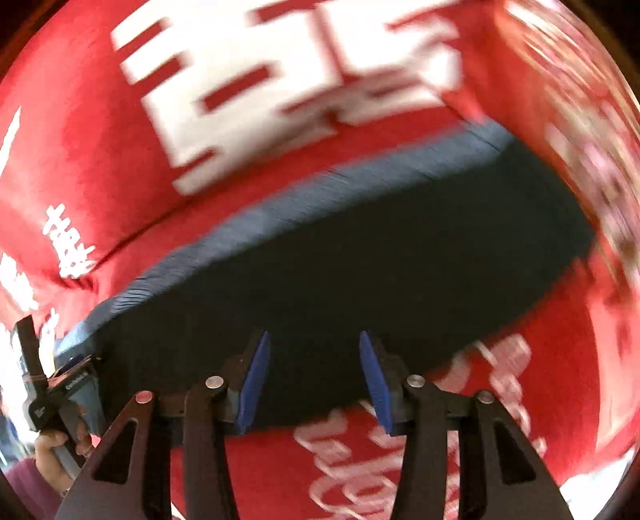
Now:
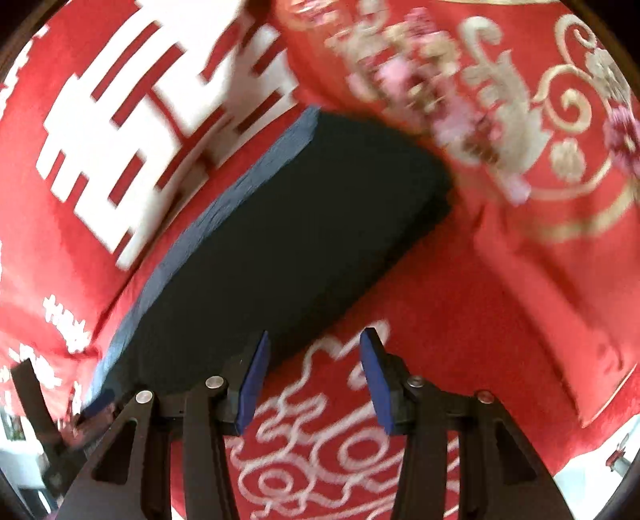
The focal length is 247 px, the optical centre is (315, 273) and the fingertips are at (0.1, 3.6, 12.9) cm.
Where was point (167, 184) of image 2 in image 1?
[295, 113]
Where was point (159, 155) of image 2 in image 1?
[300, 78]
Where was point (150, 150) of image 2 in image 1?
[289, 67]
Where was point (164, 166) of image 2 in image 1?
[300, 92]
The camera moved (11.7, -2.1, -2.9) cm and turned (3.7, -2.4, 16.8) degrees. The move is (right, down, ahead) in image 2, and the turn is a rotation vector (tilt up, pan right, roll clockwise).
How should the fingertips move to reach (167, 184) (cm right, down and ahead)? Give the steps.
In image 1: (295, 113)
Lens distortion: too large to triangulate
Estimated depth ≈ 23.0 cm
Right of the camera ≈ -16.8 cm
Down from the camera ≈ -10.1 cm
Offset = (right, down, depth) − fingertips = (-16.8, -10.1, 23.0) − (0.1, 3.6, 12.9) = (-16.9, -13.7, 10.1) cm
Between the fingers? no
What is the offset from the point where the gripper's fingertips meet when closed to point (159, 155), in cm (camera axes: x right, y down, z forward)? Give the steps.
In image 1: (300, 78)
Lens distortion: too large to triangulate
Estimated depth ≈ 20.7 cm
Right of the camera ≈ -17.0 cm
Down from the camera ≈ -12.9 cm
Offset = (right, down, depth) − fingertips = (-17.0, -12.9, 20.7) − (0.1, 3.6, 12.9) = (-17.1, -16.5, 7.8) cm
Between the fingers? no
